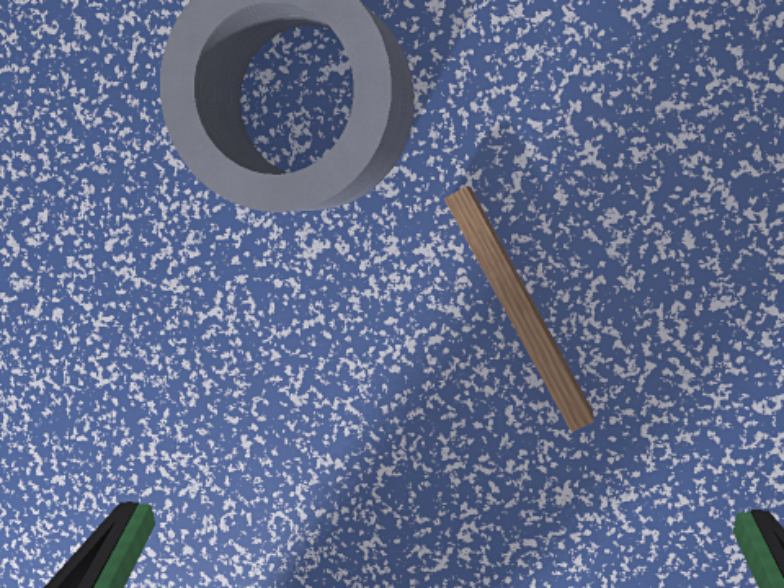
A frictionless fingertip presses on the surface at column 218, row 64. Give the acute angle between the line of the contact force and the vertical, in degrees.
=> Approx. 90°.
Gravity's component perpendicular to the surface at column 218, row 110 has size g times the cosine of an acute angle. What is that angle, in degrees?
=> Approx. 90°.
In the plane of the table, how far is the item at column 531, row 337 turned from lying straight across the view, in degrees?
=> Approx. 60°.
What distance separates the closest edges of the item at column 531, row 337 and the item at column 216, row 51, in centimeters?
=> Approx. 3.3 cm.
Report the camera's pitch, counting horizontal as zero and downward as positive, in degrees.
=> Approx. 74°.
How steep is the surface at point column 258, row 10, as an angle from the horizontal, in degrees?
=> Approx. 89°.
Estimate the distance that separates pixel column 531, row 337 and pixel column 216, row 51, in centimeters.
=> Approx. 20.2 cm.
